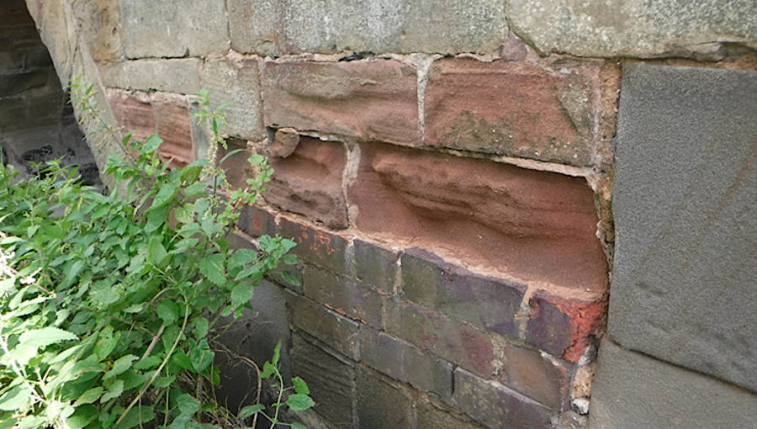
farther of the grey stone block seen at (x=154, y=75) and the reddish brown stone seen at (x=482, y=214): the grey stone block
